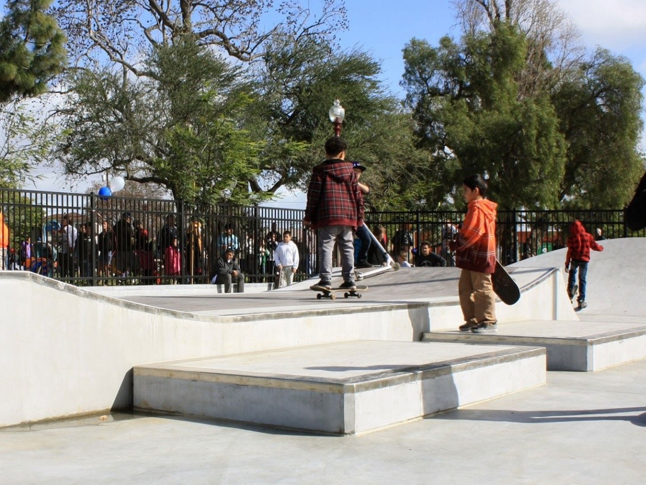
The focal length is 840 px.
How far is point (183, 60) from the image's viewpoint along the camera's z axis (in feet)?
98.9

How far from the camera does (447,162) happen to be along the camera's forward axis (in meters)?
42.0

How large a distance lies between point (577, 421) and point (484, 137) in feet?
117

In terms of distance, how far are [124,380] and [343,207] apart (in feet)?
11.7

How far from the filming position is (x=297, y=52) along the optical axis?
3542 cm

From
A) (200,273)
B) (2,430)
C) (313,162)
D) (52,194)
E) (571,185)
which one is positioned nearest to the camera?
(2,430)

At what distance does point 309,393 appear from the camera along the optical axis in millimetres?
4787

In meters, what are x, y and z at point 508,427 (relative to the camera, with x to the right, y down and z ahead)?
(1.07, 1.07, 5.00)

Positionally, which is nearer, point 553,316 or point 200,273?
point 553,316

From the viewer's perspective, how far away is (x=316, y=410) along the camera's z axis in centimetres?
476

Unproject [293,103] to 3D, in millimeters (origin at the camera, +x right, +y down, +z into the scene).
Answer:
(-1300, -5946, 35980)

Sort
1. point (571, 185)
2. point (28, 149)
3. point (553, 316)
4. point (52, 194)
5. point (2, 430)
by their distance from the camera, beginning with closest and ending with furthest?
point (2, 430) → point (553, 316) → point (52, 194) → point (28, 149) → point (571, 185)

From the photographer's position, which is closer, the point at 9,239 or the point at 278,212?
the point at 9,239

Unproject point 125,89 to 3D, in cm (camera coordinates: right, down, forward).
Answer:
(-741, -573, 3090)

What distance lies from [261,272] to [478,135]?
22023 millimetres

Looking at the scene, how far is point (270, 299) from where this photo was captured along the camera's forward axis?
912 centimetres

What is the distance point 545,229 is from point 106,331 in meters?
19.3

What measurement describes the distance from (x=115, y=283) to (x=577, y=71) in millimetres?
32468

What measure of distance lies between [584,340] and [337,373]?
334 cm

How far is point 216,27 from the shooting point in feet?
113

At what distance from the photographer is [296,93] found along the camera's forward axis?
1403 inches

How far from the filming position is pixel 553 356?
25.8 ft

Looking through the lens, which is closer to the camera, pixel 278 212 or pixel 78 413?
pixel 78 413
